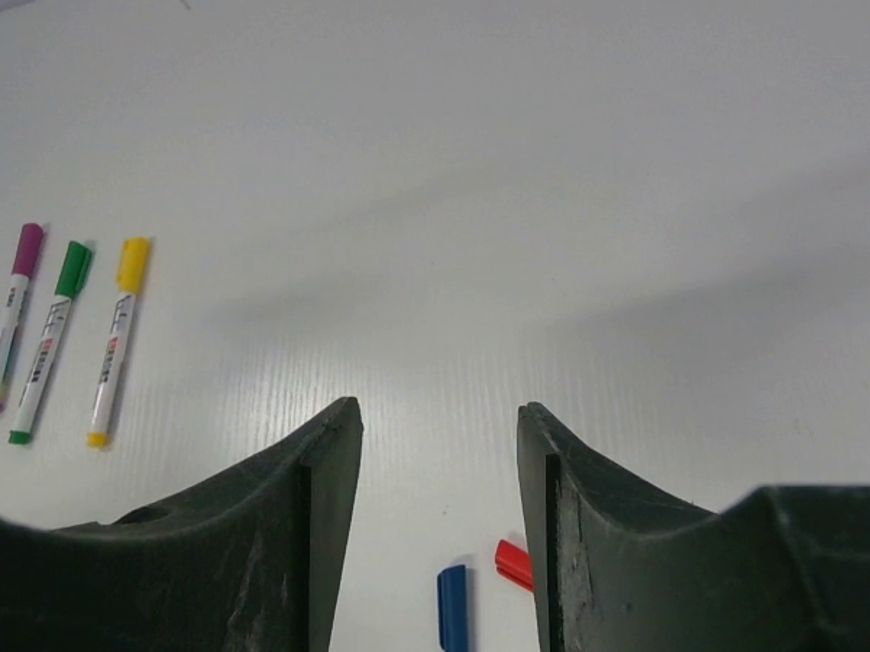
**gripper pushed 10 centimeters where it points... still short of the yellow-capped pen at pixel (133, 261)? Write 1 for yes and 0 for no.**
1

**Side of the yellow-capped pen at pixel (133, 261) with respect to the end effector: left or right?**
left

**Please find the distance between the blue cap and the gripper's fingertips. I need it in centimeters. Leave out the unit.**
14.1

